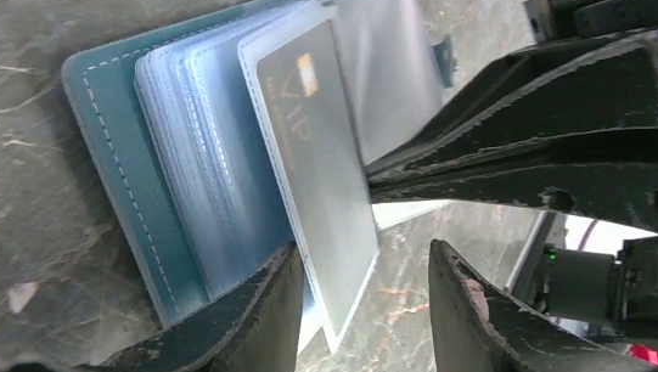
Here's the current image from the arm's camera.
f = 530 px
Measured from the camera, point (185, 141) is 5 inches away.
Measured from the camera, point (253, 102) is 5 inches away.
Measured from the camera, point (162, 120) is 5 inches away.
